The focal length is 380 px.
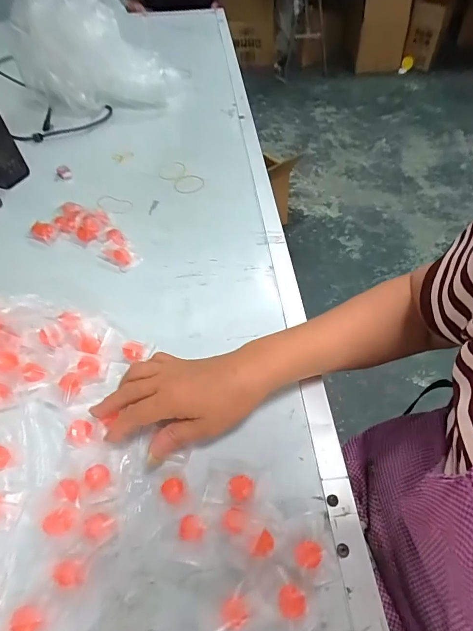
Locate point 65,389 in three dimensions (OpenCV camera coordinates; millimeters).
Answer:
(-168, 76, 384)

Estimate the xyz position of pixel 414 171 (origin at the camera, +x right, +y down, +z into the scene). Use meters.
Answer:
(0.959, -0.751, 2.072)

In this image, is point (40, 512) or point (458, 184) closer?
point (40, 512)

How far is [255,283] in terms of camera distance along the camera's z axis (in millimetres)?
491

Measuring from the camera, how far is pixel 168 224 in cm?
58.3

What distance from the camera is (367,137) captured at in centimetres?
238.5

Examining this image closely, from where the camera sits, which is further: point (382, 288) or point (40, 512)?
point (382, 288)

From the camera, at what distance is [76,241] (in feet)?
1.829

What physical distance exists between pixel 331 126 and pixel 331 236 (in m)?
1.228

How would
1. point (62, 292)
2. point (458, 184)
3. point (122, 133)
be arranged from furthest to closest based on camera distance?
point (458, 184), point (122, 133), point (62, 292)

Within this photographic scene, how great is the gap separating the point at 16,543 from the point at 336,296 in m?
1.158

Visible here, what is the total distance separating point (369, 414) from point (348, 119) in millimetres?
2217

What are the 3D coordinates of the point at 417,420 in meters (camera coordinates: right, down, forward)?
(0.195, 0.114, 0.381)

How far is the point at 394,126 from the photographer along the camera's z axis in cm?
254.8

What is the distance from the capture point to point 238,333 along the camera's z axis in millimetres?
432

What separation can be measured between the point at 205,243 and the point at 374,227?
4.386 ft

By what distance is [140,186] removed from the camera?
66.6cm

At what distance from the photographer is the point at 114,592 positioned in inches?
10.56

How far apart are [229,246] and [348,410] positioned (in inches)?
26.92

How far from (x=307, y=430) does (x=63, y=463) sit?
227 millimetres

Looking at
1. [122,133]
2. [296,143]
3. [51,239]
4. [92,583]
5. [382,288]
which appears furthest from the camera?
[296,143]

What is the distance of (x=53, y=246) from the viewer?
0.555 metres

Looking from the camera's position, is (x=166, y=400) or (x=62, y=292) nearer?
(x=166, y=400)
